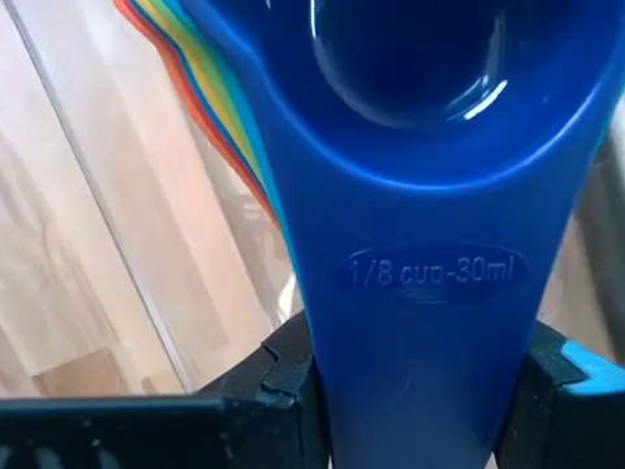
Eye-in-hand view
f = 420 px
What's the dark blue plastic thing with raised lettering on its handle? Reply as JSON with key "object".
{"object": "measuring cup"}
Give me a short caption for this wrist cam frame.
Gripper at a stack of colorful measuring cups
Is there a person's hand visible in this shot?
No, there's no hand in view.
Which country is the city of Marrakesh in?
Morocco
From where this photo was taken, how far away is point (400, 395) (centimeters)?
About 7.5 cm.
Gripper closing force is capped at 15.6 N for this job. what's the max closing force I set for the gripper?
15.6 N
